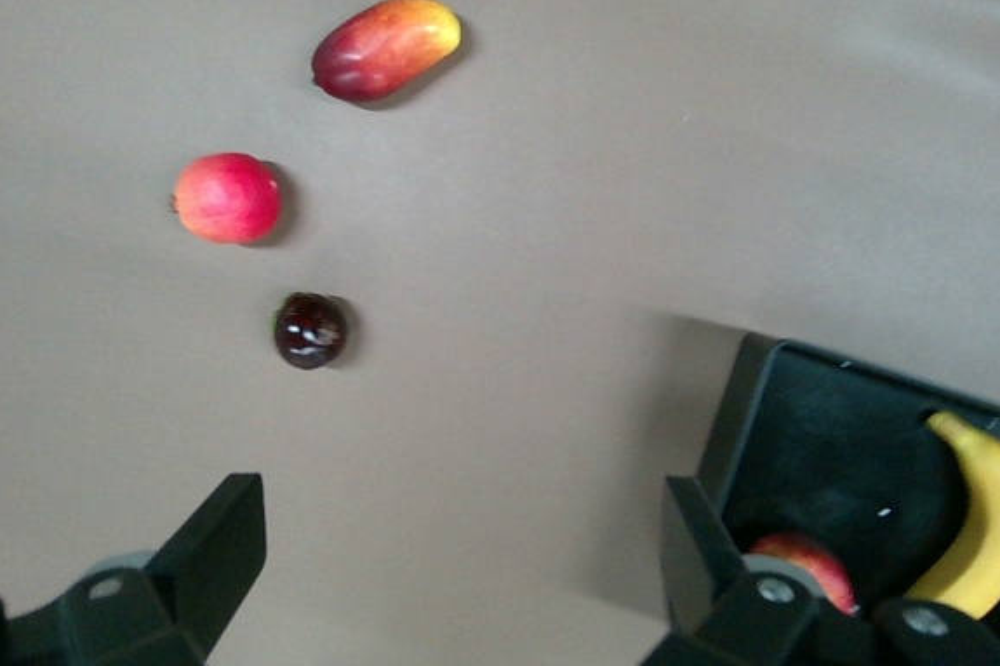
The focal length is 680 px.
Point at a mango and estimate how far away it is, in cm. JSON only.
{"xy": [397, 39], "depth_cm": 51.2}
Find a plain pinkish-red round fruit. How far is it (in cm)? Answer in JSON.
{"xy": [226, 192], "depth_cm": 51.9}
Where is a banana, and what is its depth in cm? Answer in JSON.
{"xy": [988, 553], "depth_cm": 49.4}
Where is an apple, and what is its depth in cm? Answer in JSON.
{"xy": [790, 545], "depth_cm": 51.1}
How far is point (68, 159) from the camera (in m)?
0.60
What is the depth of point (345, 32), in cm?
51.9
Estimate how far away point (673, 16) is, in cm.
54.3
